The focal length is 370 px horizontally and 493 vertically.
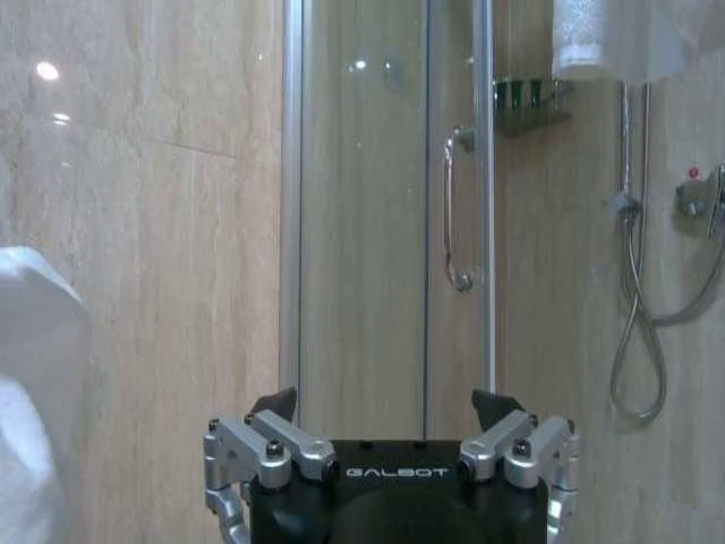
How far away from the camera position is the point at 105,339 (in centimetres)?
60.4

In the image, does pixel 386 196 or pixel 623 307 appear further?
pixel 623 307

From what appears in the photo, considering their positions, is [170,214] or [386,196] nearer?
[386,196]

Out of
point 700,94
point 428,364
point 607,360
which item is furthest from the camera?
point 607,360

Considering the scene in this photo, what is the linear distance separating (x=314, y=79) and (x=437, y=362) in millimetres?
510

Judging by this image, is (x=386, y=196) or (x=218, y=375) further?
(x=218, y=375)

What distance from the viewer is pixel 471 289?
0.457m

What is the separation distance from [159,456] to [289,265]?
1.159 feet

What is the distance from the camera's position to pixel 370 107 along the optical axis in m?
0.631

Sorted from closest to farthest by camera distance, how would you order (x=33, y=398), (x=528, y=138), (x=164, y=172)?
(x=33, y=398)
(x=164, y=172)
(x=528, y=138)

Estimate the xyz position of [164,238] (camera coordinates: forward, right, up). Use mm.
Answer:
(655, -361, 47)

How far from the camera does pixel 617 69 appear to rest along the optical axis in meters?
0.352

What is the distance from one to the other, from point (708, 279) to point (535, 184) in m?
0.465

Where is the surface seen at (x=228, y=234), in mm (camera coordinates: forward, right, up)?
(722, -273, 59)

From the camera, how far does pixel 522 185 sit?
1.184m

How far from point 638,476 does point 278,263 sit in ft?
3.042

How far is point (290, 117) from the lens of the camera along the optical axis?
0.778 metres

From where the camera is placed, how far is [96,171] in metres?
0.595

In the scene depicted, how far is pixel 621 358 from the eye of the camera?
3.064 feet

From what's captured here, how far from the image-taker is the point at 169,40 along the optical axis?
65.9 cm

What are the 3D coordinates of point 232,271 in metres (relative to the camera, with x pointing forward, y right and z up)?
(0.729, -0.267, 0.004)

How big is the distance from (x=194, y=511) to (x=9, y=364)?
0.342 m

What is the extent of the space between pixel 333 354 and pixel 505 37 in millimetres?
1033
